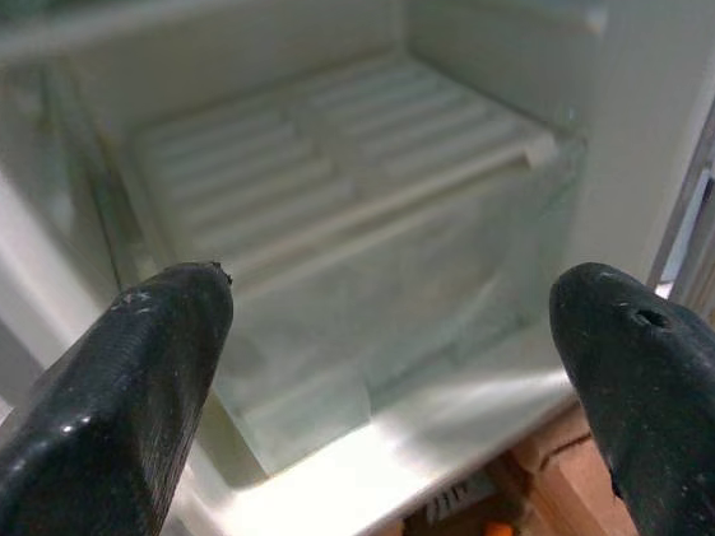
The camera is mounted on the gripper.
**Which sits closer to the camera, the point at (x=525, y=430) or the point at (x=711, y=225), in this frame?**
The point at (x=711, y=225)

**I'd like the distance from the camera to the point at (x=449, y=158).**
35.8 cm

**If I'm looking through this camera, how far away is the point at (x=553, y=217)?**
45.8 cm

**Give the 3D distance separating the point at (x=553, y=217) and the point at (x=161, y=388).**
44.1 cm

**What is the Euclidean distance between the point at (x=255, y=154) and the point at (x=525, y=430)?**
34.8 cm

